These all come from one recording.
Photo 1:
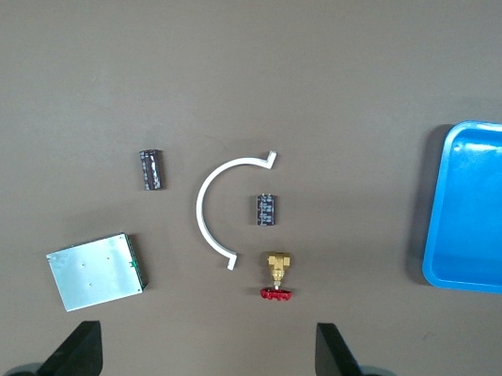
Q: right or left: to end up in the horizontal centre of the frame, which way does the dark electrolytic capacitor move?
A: Right.
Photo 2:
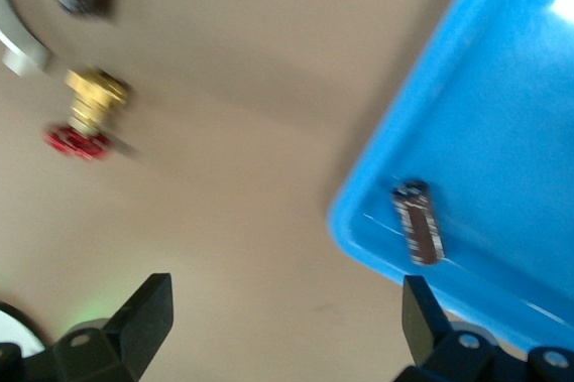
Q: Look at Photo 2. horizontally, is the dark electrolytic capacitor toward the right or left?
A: Right.
